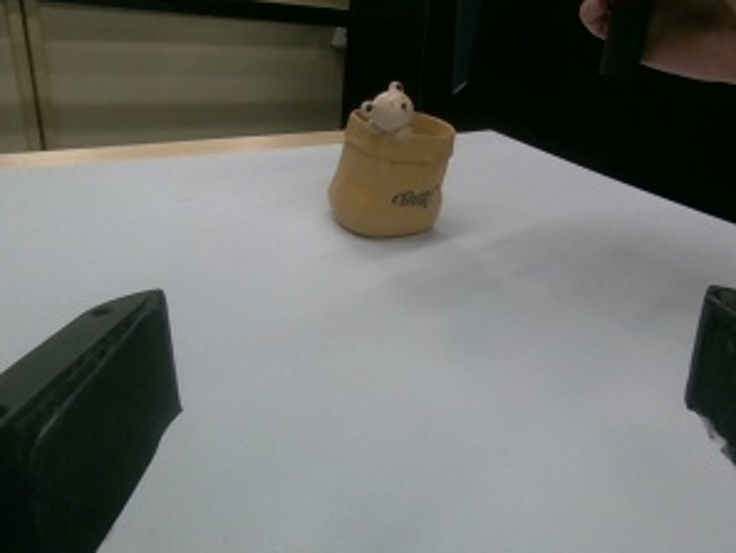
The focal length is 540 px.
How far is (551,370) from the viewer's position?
0.907ft

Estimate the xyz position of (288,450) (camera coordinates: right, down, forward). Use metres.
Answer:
(-0.030, 0.067, 0.207)

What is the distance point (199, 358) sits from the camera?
0.245 meters

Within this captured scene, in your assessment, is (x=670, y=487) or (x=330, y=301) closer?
(x=670, y=487)

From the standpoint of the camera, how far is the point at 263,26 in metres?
1.617

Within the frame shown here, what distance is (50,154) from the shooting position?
0.488 meters

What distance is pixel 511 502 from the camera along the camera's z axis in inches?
7.92

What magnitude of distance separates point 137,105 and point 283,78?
47.4 centimetres

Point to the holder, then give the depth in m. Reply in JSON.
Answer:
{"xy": [390, 177], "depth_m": 0.357}

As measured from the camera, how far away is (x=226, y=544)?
171mm

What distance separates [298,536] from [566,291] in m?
0.248

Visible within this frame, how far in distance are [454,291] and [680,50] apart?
0.201 meters

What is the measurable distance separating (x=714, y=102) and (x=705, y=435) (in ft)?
2.517

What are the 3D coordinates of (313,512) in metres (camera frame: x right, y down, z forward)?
(-0.019, 0.081, 0.185)

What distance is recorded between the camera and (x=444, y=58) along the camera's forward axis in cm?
141.1

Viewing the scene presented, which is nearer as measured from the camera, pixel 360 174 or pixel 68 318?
pixel 68 318

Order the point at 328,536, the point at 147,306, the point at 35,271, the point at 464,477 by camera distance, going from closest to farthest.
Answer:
the point at 147,306 < the point at 328,536 < the point at 464,477 < the point at 35,271

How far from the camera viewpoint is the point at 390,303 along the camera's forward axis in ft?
1.018
